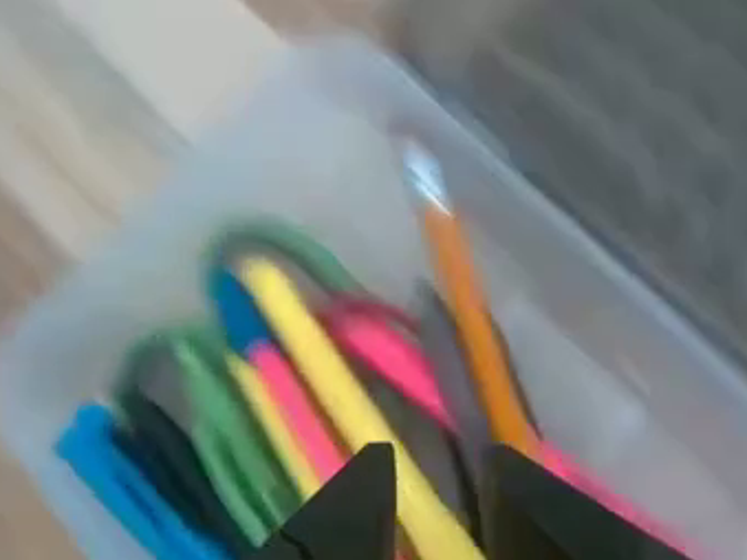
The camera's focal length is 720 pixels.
### If every pixel's x is replaced by image width minus x, does the blue pen at pixel (188, 554) then sit to the right or left of the yellow pencil at pixel (444, 545)? Return JSON.
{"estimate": "right"}

### Suppose the lens faces south horizontally: is the blue pen at pixel (188, 554) more to the east or west of the image centre? Return JSON.
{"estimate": "east"}

